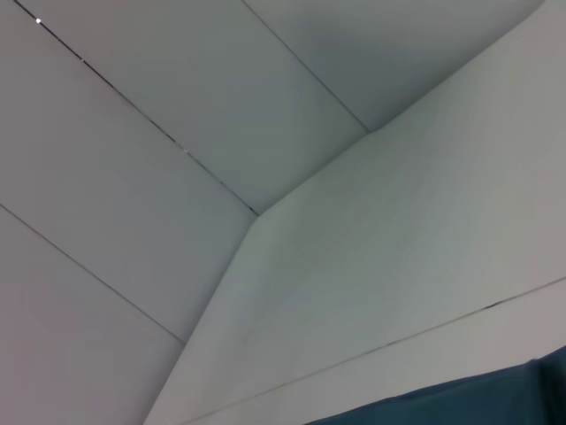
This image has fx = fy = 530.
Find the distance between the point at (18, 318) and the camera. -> about 89.6 cm
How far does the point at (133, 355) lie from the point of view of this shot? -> about 99.4 cm
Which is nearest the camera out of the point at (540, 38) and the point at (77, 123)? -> the point at (540, 38)
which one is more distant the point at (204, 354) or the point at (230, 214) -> the point at (230, 214)
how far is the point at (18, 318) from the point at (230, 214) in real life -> about 50.9 cm
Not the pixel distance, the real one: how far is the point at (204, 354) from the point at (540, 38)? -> about 71.6 cm
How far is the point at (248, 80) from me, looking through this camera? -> about 106.3 cm
